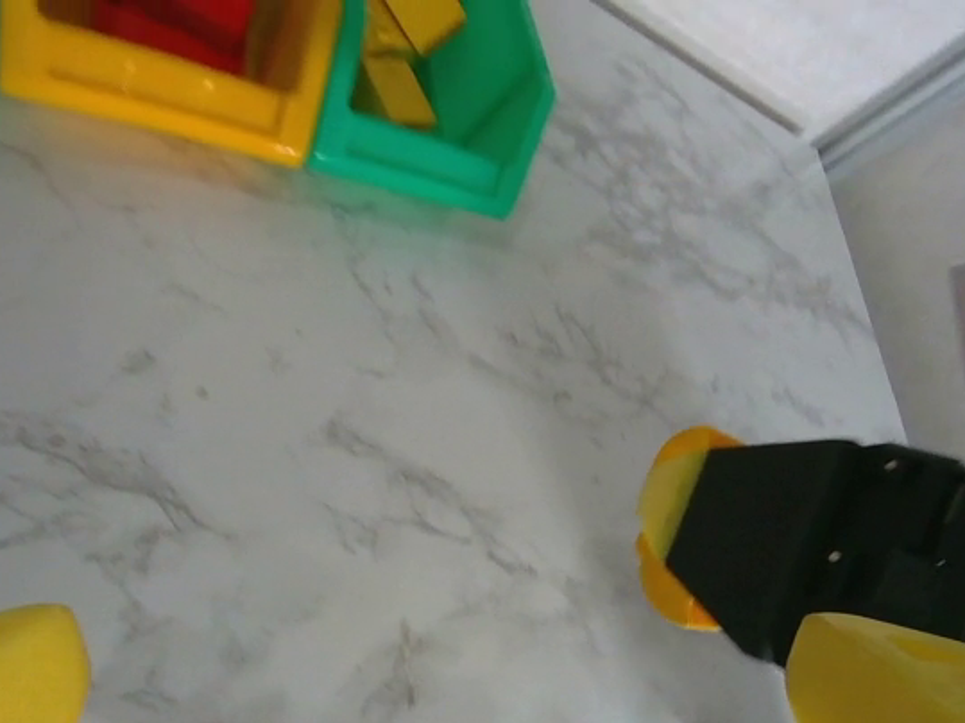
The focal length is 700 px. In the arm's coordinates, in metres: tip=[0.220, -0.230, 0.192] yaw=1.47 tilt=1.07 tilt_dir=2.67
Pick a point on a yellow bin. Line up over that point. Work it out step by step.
Yellow bin: at (56, 61)
Going straight down, the gripper lands at: (136, 701)
Error right in the picture: about -0.078 m
Error up in the picture: about 0.213 m
Picture right, in the arm's axes = (cos(yaw), sin(yaw)) = (cos(1.47), sin(1.47)) = (0.101, 0.995)
Picture up, in the arm's axes = (-sin(yaw), cos(yaw)) = (-0.995, 0.101)
Move = error right * picture right + error up * picture up = -0.078 * (0.101, 0.995) + 0.213 * (-0.995, 0.101) = (-0.220, -0.056) m
New position = tip + move = (0.220, -0.230) + (-0.220, -0.056) = (0.000, -0.286) m
Distance to move = sqrt((-0.220)^2 + (-0.056)^2) = 0.227 m
Lined up already (within 0.02 m)? 0.227 >= 0.02, so no
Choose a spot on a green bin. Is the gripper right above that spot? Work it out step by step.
Green bin: at (489, 88)
Going straight down, the gripper lands at: (136, 701)
Error right in the picture: about 0.116 m
Error up in the picture: about 0.319 m
Picture right, in the arm's axes = (cos(yaw), sin(yaw)) = (cos(1.47), sin(1.47)) = (0.101, 0.995)
Picture up, in the arm's axes = (-sin(yaw), cos(yaw)) = (-0.995, 0.101)
Move = error right * picture right + error up * picture up = 0.116 * (0.101, 0.995) + 0.319 * (-0.995, 0.101) = (-0.306, 0.148) m
New position = tip + move = (0.220, -0.230) + (-0.306, 0.148) = (-0.086, -0.082) m
Distance to move = sqrt((-0.306)^2 + 0.148^2) = 0.340 m
Lined up (within 0.02 m)? 0.340 >= 0.02, so no
